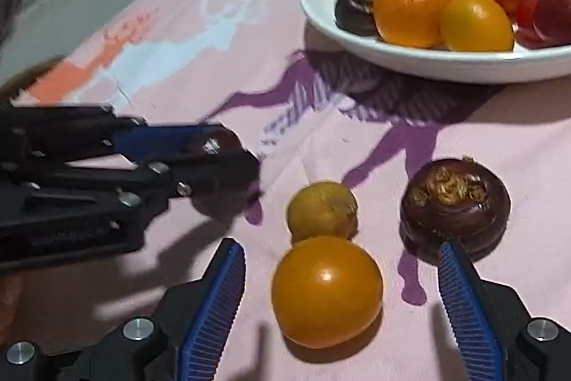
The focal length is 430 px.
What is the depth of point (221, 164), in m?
0.18
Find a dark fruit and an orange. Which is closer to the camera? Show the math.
Dark fruit: pixel (453, 200), depth ~ 15.0 cm
Orange: pixel (326, 284), depth ~ 12.6 cm
Compare the depths: 12.6 < 15.0
Closer: orange
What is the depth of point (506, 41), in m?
0.19
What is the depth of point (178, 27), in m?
0.37
